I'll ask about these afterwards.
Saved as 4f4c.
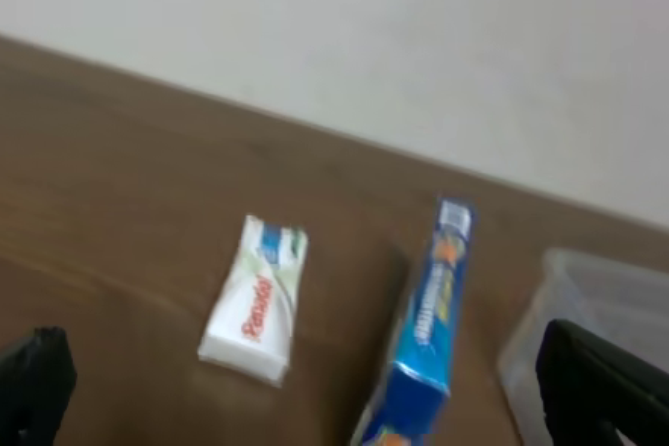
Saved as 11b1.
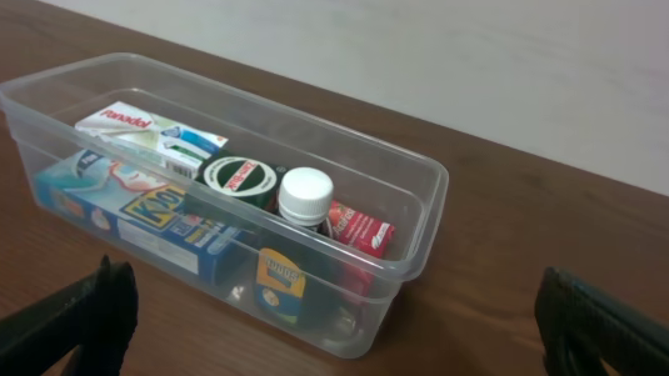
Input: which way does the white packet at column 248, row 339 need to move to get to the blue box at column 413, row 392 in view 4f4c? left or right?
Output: Right.
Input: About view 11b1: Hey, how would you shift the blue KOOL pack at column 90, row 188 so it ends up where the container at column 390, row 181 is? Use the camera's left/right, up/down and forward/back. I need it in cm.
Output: Right by 22.2 centimetres, up by 0.2 centimetres, forward by 3.7 centimetres.
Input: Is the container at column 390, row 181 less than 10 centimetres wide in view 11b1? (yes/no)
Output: No.
